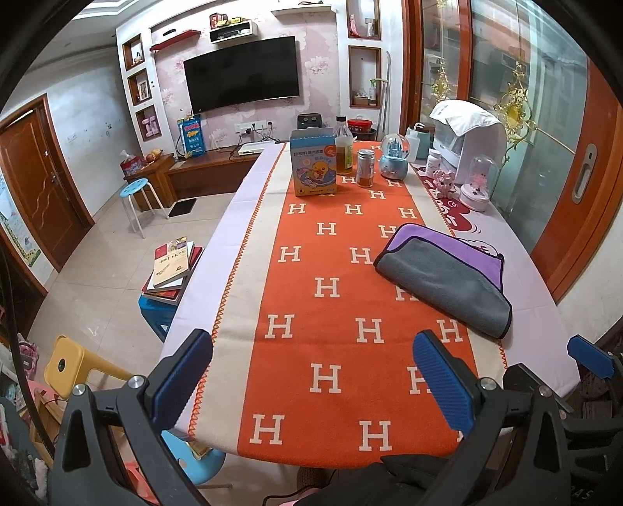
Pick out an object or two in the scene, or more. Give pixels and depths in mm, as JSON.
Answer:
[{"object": "jar", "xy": [365, 168], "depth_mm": 654}, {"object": "orange H-pattern runner", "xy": [331, 288], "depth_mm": 443}, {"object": "bottle", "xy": [343, 146], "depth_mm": 692}, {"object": "snow globe", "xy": [393, 157], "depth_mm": 689}, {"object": "white appliance", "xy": [466, 144], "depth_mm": 583}, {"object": "blue duck carton", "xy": [313, 166], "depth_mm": 611}]

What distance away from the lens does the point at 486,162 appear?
1.711 ft

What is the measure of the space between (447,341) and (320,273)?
0.273 m

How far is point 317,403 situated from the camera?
0.983 feet

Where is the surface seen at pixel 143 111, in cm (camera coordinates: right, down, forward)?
(-186.5, -169.5, 177.3)

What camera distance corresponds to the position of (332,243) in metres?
0.528

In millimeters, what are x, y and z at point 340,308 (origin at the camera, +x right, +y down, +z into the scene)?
(53, 78, 411)

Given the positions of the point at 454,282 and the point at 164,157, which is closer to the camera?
the point at 454,282

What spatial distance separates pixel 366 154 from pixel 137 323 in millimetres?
1606

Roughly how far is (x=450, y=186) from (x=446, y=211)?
0.101m

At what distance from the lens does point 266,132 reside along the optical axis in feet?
6.998

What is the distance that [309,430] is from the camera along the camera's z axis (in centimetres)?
27.2

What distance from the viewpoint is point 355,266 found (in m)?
0.478

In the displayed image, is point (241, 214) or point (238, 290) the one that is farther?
point (241, 214)

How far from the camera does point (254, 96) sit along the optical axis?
5.968 ft

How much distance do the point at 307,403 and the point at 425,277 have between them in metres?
0.307

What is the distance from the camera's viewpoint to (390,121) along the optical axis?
1.747 m

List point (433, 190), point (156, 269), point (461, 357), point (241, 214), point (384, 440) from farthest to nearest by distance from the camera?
1. point (156, 269)
2. point (433, 190)
3. point (241, 214)
4. point (461, 357)
5. point (384, 440)
